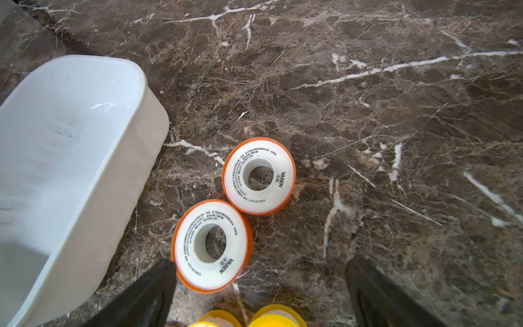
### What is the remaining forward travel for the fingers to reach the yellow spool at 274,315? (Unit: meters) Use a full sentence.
The yellow spool at 274,315 lies ahead of the gripper tips, along the gripper axis, by 0.012 m.

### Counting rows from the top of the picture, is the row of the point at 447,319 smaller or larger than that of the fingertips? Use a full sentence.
The row number is larger for the point at 447,319.

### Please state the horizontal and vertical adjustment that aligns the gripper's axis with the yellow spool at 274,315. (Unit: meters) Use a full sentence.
To line the gripper up with the yellow spool at 274,315 in its own frame, it should move 0.010 m to the right and 0.068 m down.

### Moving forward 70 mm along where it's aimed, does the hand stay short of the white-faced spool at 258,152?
yes

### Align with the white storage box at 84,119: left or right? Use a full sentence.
Relative to the gripper, the white storage box at 84,119 is on the left.

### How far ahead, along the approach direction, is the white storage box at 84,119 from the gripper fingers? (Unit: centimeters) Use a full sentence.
The forward offset of the white storage box at 84,119 from the gripper's fingertips along the gripper's pointing direction is 18.1 cm.

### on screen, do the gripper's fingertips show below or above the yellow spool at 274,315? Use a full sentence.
The gripper's fingertips appear above the yellow spool at 274,315 in the camera image.

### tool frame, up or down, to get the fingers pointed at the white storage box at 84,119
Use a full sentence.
In gripper coordinates, pointing straight at the white storage box at 84,119 requires the gripper to move up.

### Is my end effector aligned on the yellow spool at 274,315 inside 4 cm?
no

